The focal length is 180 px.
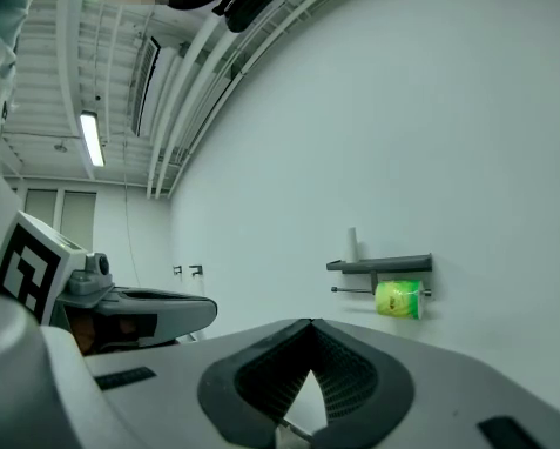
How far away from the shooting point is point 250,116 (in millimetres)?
1159

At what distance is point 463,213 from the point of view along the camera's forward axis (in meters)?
0.30

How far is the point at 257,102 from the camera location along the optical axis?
1.12m

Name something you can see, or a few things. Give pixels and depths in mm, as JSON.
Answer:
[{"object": "roll", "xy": [398, 299], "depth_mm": 326}]

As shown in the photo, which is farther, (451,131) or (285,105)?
(285,105)

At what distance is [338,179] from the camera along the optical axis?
23.61 inches

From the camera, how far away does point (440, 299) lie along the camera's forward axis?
0.32 m

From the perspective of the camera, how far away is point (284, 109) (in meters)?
0.88

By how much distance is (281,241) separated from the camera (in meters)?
0.81

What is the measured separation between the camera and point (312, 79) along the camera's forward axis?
734mm

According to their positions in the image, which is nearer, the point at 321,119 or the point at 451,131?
the point at 451,131

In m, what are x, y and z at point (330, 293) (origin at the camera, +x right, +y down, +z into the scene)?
(0.178, 0.251, 0.595)

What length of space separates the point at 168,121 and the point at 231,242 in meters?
1.53

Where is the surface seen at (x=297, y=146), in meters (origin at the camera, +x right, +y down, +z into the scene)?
(0.073, -0.358, 0.775)

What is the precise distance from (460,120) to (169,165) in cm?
319.6

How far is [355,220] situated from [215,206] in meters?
1.23

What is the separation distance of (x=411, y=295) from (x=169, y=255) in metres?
4.04
